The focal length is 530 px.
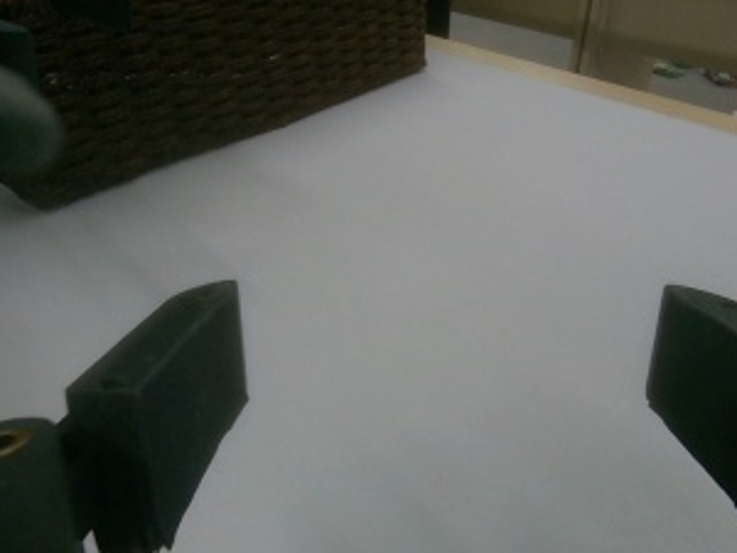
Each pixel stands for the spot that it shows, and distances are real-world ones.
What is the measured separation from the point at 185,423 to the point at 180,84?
35.0cm

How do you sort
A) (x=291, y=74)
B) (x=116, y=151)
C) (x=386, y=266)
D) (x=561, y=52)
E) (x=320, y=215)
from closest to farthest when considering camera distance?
(x=386, y=266) → (x=320, y=215) → (x=116, y=151) → (x=291, y=74) → (x=561, y=52)

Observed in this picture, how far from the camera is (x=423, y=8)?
500 mm

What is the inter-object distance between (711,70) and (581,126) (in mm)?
1373

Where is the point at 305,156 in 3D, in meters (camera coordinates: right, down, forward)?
(-0.046, -0.090, 0.400)

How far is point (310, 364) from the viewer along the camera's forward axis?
9.57 inches

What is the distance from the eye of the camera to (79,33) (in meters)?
0.322

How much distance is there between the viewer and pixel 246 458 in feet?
0.679

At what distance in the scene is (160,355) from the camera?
0.075m

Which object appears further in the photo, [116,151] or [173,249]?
[116,151]

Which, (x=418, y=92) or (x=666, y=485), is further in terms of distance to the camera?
(x=418, y=92)

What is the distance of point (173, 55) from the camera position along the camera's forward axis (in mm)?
362

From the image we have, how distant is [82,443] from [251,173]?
33.1cm

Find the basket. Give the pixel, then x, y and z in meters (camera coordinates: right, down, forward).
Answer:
[234,62], at (-0.097, -0.156, 0.392)

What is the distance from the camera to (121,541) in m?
0.072

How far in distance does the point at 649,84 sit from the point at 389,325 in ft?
7.811

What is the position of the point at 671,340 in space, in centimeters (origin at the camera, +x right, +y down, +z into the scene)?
(5.4, 1.1, 9.1)

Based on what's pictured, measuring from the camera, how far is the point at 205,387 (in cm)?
8.5
